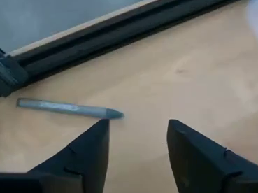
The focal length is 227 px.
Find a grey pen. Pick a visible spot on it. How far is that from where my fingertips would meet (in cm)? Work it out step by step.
Where the fingertips would meet: at (140, 130), depth ≈ 11.0 cm
Grey pen: at (68, 107), depth ≈ 18.9 cm
Forward = object depth − fingertip depth = 18.9 − 11.0 = 7.9 cm
Right of the fingertips ≈ -5.2 cm
Down from the fingertips ≈ -0.5 cm
Total distance = √(forward² + right² + down²) = √(7.9² + (-5.2)² + (-0.5)²) = 9.5 cm
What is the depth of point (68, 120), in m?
0.19
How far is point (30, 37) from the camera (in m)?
1.15
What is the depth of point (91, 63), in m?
0.20
